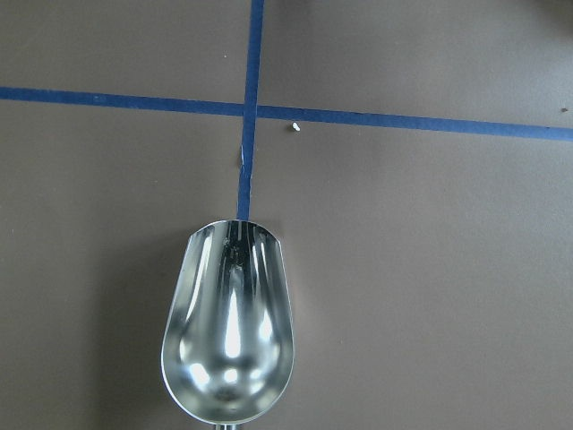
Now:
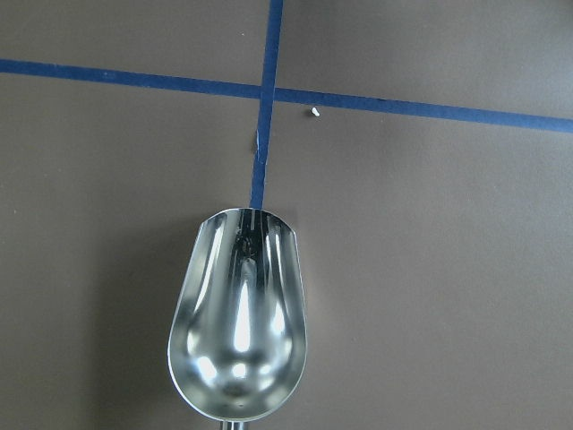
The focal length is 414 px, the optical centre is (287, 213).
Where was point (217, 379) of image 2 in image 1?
[209, 384]
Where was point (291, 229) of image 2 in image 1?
[276, 239]
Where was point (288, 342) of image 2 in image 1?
[277, 347]
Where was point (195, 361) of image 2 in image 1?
[188, 368]
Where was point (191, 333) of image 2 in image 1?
[183, 341]
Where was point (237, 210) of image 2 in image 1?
[225, 222]
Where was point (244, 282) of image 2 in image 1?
[233, 290]
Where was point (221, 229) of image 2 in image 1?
[209, 241]
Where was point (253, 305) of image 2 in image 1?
[242, 312]
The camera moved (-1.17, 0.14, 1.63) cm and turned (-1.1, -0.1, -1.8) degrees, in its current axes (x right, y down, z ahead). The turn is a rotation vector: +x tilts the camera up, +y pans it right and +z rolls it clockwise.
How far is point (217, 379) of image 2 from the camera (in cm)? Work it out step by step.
In image 1: (209, 384)
Lens distortion: small
Corrected for the turn = (209, 384) rotated by (1.1, 0.1, 1.8) degrees = (205, 372)
Shift in x = 205 − 217 = -12 px
Pixels from centre = 205 − 287 = -82 px
Depth = (focal length × move right − pixels from centre × move ahead) / shift = (414 × (-1.17) − (-82) × 1.63) / (-12) = (-484.38 − (-133.66)) / (-12) = -350.72 / (-12) = 29.2 cm
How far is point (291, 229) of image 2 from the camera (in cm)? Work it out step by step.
In image 1: (276, 239)
Lens distortion: small
Corrected for the turn = (276, 239) rotated by (1.1, 0.1, 1.8) degrees = (276, 231)
Shift in x = 276 − 291 = -15 px
Pixels from centre = 276 − 287 = -11 px
Depth = (focal length × move right − pixels from centre × move ahead) / shift = (414 × (-1.17) − (-11) × 1.63) / (-15) = (-484.38 − (-17.93)) / (-15) = -466.45 / (-15) = 31.1 cm
